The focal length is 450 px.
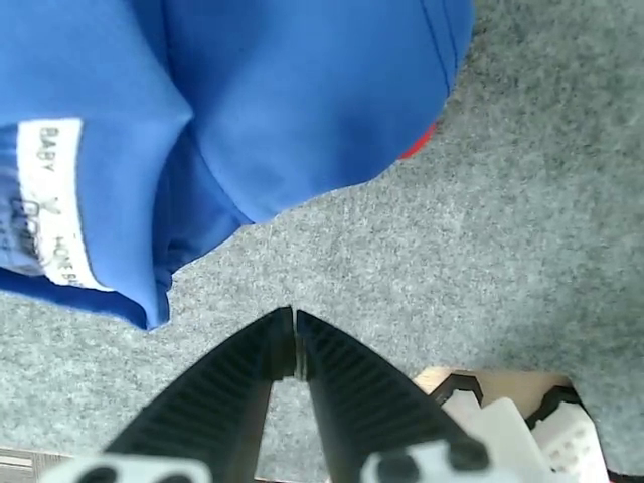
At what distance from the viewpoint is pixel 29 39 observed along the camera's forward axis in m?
0.065

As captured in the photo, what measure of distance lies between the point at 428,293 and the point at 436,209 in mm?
41

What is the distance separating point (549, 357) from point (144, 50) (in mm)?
226

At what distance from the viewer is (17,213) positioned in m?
0.099

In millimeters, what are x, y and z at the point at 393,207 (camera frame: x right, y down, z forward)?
(33, -16, 204)

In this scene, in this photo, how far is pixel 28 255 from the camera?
110mm

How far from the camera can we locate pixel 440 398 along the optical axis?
239 mm

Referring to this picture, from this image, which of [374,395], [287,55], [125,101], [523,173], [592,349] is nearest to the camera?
[125,101]

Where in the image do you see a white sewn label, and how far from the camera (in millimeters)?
(50, 202), 99 millimeters

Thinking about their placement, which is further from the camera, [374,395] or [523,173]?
[523,173]

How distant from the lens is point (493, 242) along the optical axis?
0.681 feet

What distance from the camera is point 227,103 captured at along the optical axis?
123mm

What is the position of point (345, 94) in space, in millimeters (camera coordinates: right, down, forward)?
(7, -43, 132)

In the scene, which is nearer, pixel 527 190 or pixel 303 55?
pixel 303 55

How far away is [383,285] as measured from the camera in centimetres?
21.6

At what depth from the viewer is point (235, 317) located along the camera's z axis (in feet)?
0.741

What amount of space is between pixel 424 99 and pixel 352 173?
0.108 feet

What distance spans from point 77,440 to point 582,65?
30.9 centimetres
